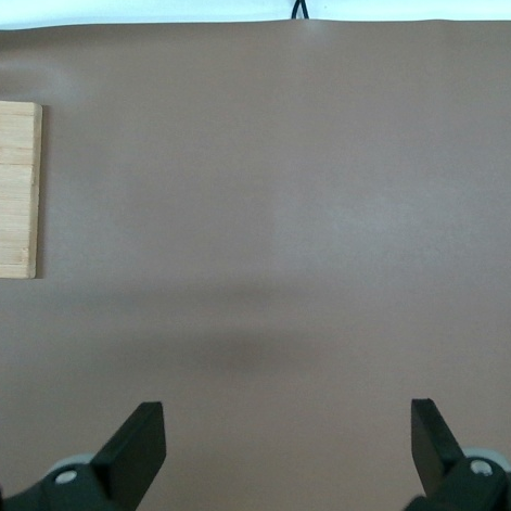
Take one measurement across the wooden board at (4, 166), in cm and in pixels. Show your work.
Real span ≈ 23.5 cm
Endpoints: (4, 102), (4, 277)
Apparent span = 277 - 102 = 175 px
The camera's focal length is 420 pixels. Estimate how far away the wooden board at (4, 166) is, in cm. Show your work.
Distance = focal length · real span / apparent span = 420 · 23.5 / 175 = 56.4 cm
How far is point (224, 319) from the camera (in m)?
0.572
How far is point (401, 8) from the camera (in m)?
0.576
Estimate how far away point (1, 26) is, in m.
0.579
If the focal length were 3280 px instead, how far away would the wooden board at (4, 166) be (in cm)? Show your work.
Distance = focal length · real span / apparent span = 3280 · 23.5 / 175 = 440.5 cm
